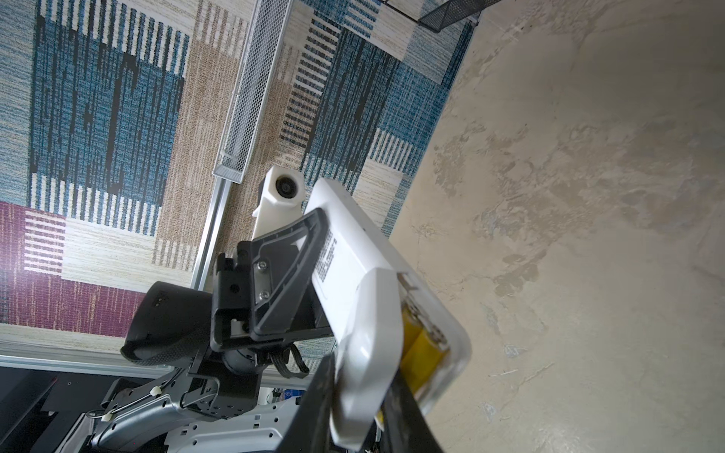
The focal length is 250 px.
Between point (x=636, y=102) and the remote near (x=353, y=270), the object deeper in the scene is point (x=636, y=102).
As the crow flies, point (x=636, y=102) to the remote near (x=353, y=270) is 31.0 cm.
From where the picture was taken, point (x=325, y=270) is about 14.2 cm away.
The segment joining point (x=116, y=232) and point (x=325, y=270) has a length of 65.0 cm.
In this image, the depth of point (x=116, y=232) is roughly 55.1 cm.
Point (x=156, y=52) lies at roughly 47.2 cm from the camera.
